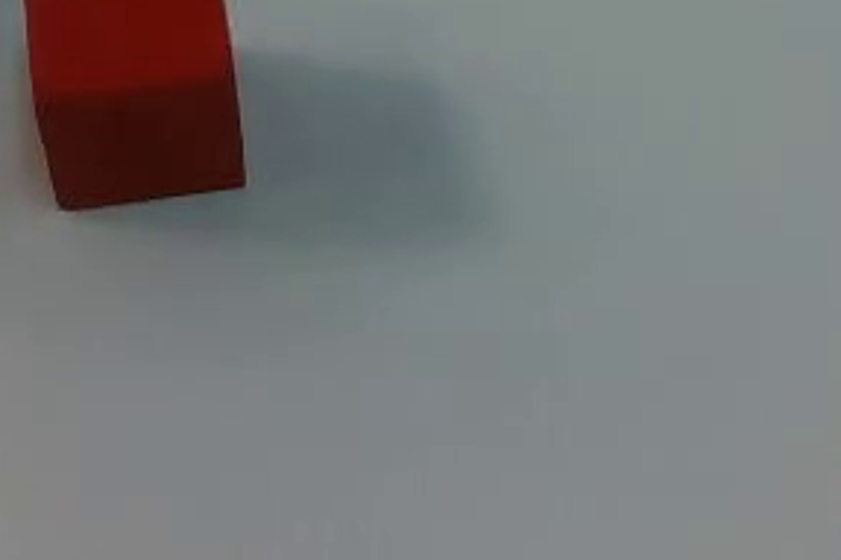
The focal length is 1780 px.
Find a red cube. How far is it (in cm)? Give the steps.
Pixel: (127, 19)
Edges: (34, 82), (232, 59)
Size in pixels = sqrt((232 - 34)^2 + (82 - 59)^2) = 199 px
Physical size: about 4.7 cm
Distance = focal length * physical size / size in pixels = 1780 * 4.7 / 199 = 42.0 cm
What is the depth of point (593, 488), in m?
0.41
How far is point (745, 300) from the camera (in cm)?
43.6
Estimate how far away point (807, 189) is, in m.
0.46
